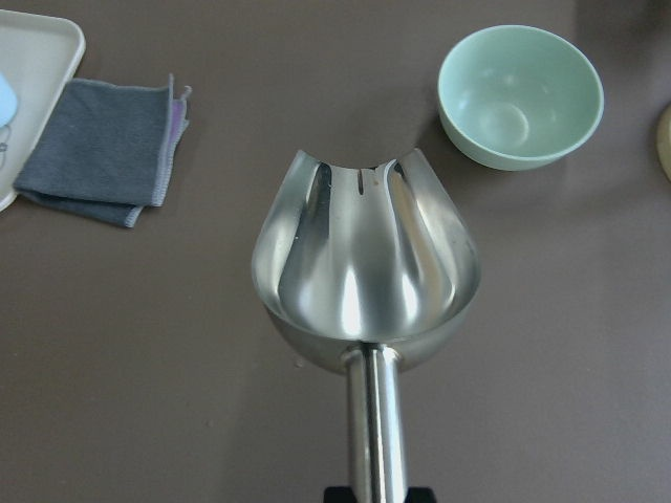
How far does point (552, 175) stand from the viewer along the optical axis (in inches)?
16.90

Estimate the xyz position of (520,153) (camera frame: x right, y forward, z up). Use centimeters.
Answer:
(16.2, 42.8, 8.5)

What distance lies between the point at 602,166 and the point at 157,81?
42.2cm

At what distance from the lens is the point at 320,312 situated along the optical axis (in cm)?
23.1

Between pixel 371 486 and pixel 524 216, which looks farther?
pixel 524 216

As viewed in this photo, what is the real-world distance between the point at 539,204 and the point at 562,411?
17.0 cm

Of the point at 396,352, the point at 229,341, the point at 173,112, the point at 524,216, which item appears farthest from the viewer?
the point at 173,112

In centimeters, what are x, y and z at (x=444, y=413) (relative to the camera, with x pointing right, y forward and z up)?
(8.1, 36.4, -12.3)

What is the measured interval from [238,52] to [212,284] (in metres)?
0.238

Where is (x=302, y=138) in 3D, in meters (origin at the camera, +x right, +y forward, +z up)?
(-0.032, 0.446, 0.102)

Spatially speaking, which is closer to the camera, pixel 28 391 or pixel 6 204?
pixel 28 391

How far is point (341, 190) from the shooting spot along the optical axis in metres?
0.253

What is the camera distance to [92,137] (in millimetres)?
441

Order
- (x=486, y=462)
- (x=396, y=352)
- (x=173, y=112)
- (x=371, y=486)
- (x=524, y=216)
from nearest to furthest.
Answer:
(x=371, y=486) < (x=396, y=352) < (x=486, y=462) < (x=524, y=216) < (x=173, y=112)

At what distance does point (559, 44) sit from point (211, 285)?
1.159 ft

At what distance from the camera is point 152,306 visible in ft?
1.298

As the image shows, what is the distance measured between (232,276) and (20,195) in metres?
0.210

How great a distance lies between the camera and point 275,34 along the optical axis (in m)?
0.488

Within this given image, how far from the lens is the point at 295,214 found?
0.817ft

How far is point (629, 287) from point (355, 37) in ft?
1.115

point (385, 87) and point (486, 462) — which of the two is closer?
point (486, 462)

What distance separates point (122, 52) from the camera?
48.3 centimetres

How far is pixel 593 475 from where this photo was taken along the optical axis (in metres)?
0.348
